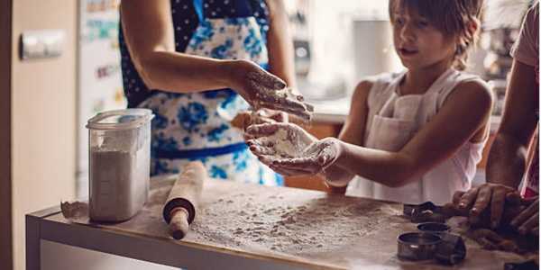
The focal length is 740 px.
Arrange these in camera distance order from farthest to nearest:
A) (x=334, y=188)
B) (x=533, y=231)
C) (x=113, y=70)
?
(x=113, y=70)
(x=334, y=188)
(x=533, y=231)

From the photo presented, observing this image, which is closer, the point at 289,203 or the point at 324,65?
the point at 289,203

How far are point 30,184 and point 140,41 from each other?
1058 mm

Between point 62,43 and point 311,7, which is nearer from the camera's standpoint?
point 62,43

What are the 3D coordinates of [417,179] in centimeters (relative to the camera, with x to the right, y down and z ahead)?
(30, 9, 153)

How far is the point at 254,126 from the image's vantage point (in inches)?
50.1

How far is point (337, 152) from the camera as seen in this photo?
1318 mm

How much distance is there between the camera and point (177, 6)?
5.12 feet

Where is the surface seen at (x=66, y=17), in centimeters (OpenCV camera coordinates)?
(-66, -38, 239)

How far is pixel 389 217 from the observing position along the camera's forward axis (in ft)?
4.16

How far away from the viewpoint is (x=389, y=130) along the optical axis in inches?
62.6

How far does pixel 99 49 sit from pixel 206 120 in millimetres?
1056

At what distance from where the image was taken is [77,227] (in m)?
1.22

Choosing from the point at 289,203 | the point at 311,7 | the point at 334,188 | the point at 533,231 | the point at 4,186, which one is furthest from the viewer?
the point at 311,7

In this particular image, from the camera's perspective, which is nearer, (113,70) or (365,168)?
(365,168)

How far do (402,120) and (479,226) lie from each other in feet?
1.47

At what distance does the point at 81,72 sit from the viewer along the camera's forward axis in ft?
8.12

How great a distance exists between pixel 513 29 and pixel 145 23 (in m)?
1.51

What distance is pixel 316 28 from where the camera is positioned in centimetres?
312

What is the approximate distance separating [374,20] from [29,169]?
1269 mm

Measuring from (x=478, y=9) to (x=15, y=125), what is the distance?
1.37 m

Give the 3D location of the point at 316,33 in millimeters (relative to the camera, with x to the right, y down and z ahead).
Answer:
(196, -428, 3125)

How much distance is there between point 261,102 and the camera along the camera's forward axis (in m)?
1.23
